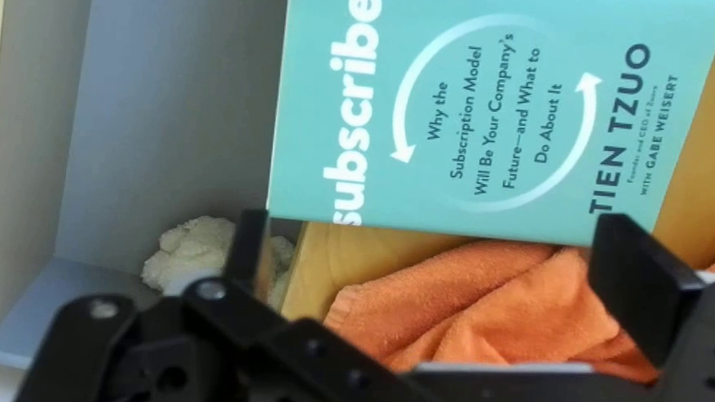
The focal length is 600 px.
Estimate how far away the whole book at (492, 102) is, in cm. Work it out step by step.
Real size ≈ 23.3 cm
Endpoints: (281, 73), (689, 129)
Size in the image = √((689 − 281)² + (129 − 73)²) = 412 px
Distance from the camera = focal length × real size ÷ size in the image = 600 × 23.3 ÷ 412 = 33.9 cm
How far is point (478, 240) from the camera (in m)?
0.391
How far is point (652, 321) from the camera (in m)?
0.131
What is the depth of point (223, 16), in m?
0.562
